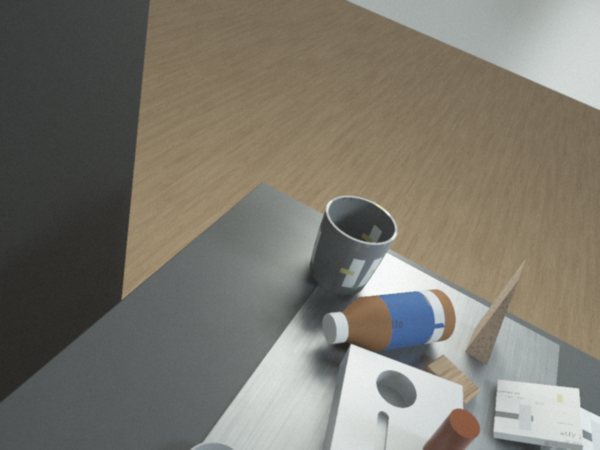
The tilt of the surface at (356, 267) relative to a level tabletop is 87°.
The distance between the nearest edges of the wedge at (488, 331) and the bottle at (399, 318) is 0.032 m.
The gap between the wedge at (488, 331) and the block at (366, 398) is 0.083 m.
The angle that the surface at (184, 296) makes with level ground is 0°.
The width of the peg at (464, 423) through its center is 0.025 m.
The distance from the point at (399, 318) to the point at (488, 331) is 0.111 m.
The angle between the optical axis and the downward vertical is 53°.
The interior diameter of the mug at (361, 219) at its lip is 0.078 m.
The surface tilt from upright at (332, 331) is 1°.
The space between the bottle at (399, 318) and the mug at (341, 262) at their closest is 0.031 m.
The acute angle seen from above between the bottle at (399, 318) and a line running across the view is 21°.
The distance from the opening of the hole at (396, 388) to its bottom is 0.024 m.
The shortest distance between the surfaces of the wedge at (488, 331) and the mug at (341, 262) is 0.127 m.
